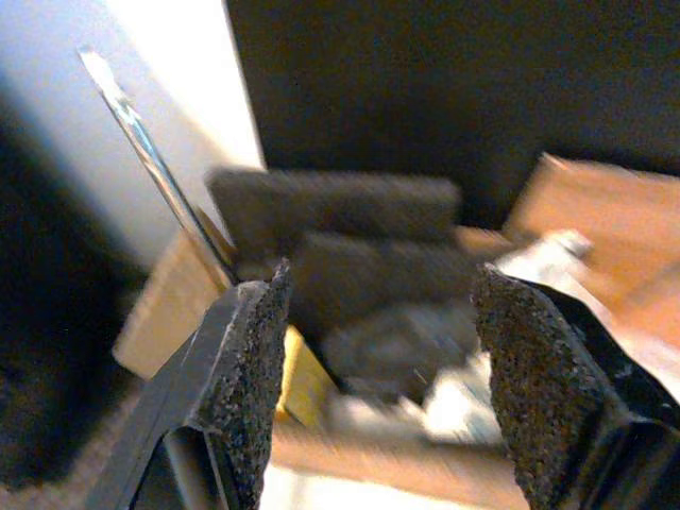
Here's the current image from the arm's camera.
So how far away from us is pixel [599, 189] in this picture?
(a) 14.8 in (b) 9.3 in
(a)
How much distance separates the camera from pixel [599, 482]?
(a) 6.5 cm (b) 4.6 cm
(a)
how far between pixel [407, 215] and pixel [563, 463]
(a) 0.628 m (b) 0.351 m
(b)
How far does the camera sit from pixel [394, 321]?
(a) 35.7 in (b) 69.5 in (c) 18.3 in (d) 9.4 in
(c)
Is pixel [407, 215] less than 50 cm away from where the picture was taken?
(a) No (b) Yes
(b)
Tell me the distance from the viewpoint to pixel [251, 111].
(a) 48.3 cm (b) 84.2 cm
(a)
